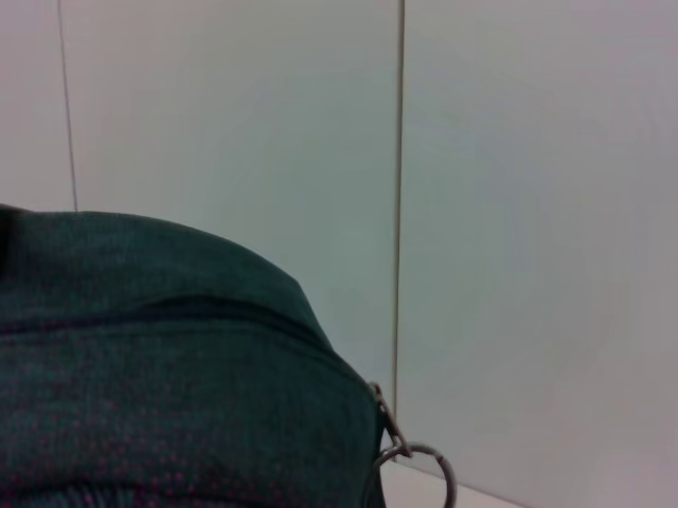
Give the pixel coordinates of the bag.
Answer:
[160, 402]

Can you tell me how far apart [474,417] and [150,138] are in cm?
34.5

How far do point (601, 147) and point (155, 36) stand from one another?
36.0 cm

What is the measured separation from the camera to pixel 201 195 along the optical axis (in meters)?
0.521

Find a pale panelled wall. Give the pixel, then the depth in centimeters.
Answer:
[477,212], 38.9 centimeters

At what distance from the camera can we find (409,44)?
397mm

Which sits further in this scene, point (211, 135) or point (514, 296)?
point (211, 135)

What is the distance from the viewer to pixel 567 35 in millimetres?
343

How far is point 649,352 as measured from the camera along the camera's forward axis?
343 millimetres

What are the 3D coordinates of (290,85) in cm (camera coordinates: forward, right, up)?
(45.4, -3.9, 12.1)

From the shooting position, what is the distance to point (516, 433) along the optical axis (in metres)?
0.399

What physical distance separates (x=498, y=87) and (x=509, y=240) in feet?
0.292

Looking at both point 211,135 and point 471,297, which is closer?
point 471,297

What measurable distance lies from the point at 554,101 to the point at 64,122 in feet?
1.505

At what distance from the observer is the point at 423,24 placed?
0.389 meters

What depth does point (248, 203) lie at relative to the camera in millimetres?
494

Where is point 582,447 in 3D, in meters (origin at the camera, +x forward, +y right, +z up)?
(0.376, 0.137, -0.111)

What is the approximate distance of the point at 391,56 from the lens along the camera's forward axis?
1.331ft

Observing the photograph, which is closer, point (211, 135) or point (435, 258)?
point (435, 258)
